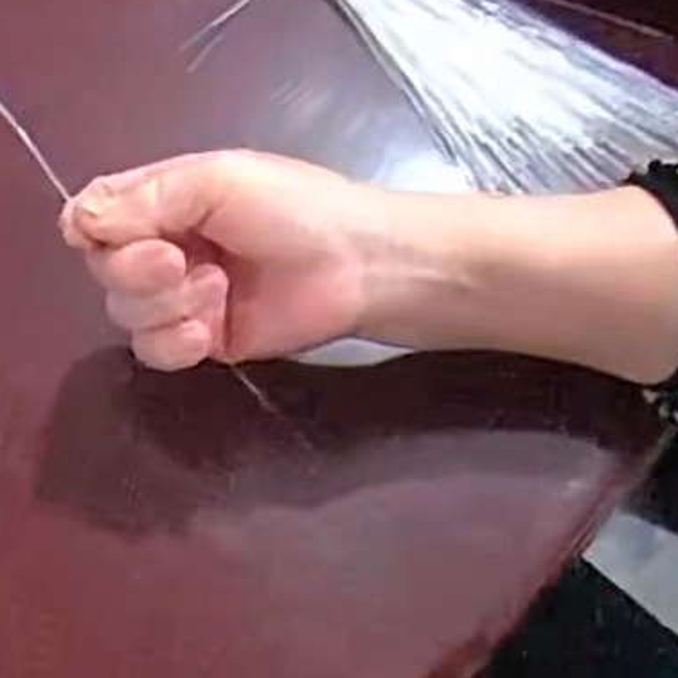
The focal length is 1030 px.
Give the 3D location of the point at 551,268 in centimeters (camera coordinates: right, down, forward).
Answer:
(7.5, -2.6, 38.0)

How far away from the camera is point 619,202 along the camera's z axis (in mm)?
394

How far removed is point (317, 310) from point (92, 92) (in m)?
0.29

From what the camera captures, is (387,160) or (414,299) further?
(387,160)

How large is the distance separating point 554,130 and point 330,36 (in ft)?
0.50

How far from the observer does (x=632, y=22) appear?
516 mm

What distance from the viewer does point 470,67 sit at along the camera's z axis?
492 millimetres

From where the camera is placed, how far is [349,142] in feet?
2.03

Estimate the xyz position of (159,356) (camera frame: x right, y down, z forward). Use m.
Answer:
(-0.065, 0.007, 0.374)

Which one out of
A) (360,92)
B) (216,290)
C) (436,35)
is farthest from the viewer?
(360,92)

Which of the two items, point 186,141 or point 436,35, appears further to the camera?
point 186,141

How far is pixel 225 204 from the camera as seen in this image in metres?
0.35

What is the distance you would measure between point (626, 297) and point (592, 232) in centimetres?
2.6

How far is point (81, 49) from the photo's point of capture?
0.57 meters

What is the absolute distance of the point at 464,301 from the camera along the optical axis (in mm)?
378

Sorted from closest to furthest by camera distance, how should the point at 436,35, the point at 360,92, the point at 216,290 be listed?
the point at 216,290, the point at 436,35, the point at 360,92

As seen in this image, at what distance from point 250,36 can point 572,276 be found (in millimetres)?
269

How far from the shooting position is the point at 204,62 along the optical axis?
0.58 meters

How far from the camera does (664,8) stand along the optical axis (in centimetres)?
50.5

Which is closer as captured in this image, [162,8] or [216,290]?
[216,290]

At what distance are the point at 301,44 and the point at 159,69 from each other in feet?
0.28

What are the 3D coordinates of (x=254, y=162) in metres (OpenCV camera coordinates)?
(-0.030, -0.062, 0.360)

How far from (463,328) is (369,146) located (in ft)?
0.87
